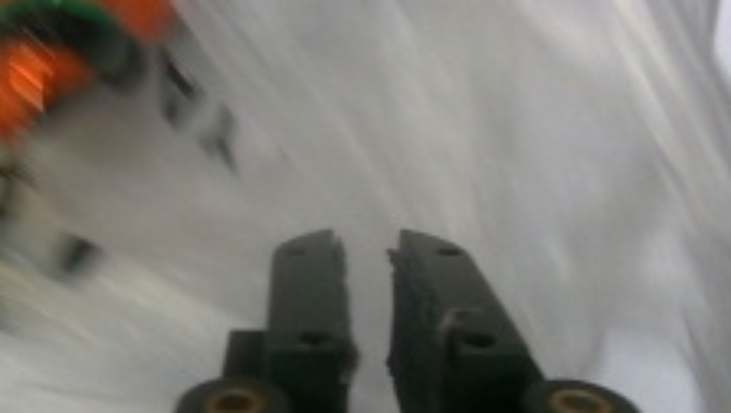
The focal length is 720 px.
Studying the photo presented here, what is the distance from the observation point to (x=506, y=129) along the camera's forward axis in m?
0.188

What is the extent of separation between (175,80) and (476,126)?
7.6cm

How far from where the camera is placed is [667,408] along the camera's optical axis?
18.4cm

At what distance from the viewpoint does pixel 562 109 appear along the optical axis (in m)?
0.192

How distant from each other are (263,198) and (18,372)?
66mm

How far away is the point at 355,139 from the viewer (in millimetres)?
176

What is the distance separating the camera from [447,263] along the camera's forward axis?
3.91 inches

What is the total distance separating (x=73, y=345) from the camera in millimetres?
147

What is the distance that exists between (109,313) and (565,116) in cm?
12.4

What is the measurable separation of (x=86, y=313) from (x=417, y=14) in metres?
0.108

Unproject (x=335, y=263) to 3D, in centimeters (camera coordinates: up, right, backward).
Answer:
(-0.8, -0.4, -10.0)

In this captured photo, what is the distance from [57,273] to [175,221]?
0.028 m

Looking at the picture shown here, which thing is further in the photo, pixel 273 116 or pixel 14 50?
pixel 273 116

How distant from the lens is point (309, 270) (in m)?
0.097

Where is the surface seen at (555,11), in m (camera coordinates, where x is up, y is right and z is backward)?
(0.051, 0.049, -0.196)

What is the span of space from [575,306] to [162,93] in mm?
114

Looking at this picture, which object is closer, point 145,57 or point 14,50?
point 14,50

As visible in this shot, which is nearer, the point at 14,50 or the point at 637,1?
the point at 14,50

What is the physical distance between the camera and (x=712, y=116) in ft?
0.683

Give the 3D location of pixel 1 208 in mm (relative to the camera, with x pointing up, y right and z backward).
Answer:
(0, -75, -141)

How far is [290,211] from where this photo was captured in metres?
0.167
